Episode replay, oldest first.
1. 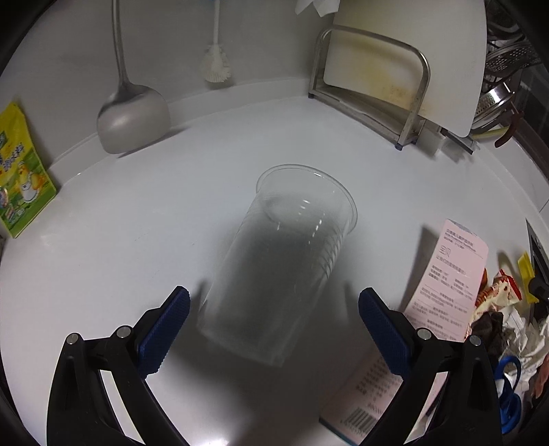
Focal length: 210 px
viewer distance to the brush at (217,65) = 9.0 inches
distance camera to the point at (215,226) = 6.6 inches
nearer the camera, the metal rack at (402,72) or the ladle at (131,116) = the ladle
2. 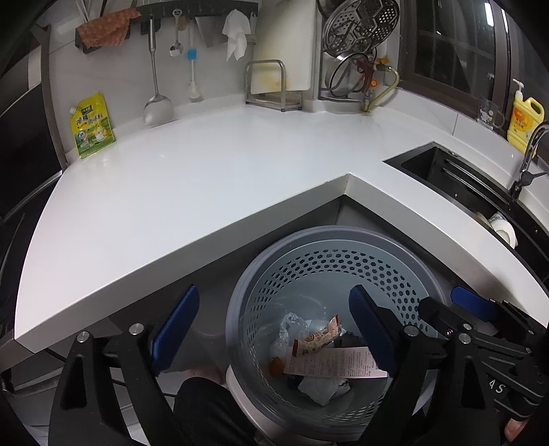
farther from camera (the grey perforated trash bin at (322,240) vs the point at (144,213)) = the grey perforated trash bin at (322,240)
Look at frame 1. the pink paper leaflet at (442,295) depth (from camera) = 4.5 inches
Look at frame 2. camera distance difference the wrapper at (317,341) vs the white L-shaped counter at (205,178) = 3.1 inches
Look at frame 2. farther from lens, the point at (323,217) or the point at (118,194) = the point at (323,217)
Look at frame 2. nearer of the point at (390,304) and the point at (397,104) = the point at (390,304)
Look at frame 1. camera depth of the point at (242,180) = 7.9 inches
